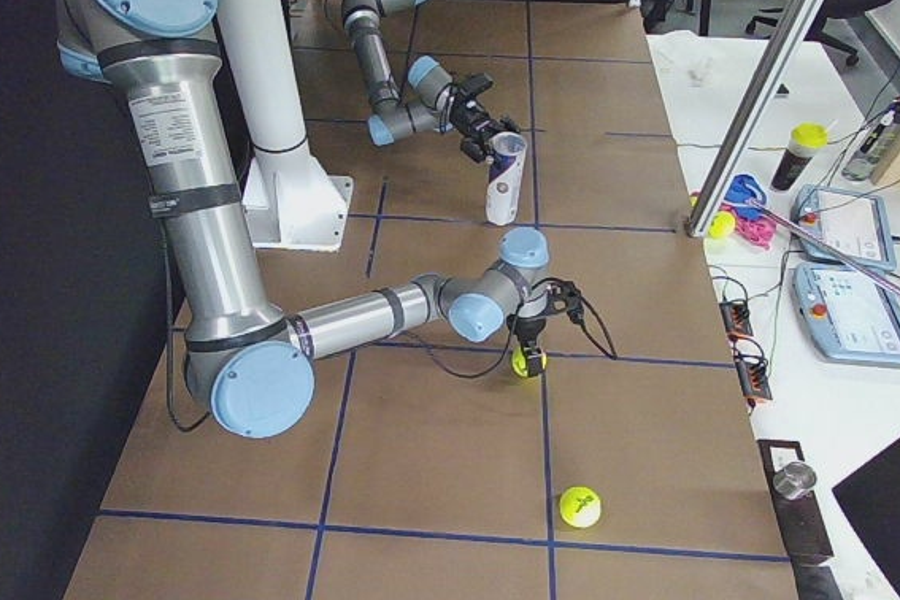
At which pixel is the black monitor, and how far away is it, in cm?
(896, 497), 87.8 cm
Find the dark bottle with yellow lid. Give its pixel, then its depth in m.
(805, 138), 1.563 m
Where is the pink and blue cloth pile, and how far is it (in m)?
(746, 197), 1.642 m
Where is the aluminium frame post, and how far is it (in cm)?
(797, 18), 101.9 cm
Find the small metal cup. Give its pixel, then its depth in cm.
(792, 481), 107.9 cm
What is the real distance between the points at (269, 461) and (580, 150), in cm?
119.3
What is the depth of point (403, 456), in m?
1.101
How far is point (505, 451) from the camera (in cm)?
110.6
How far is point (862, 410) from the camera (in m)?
1.273
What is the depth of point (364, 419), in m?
1.147
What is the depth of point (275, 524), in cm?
102.5
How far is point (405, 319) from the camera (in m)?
0.952
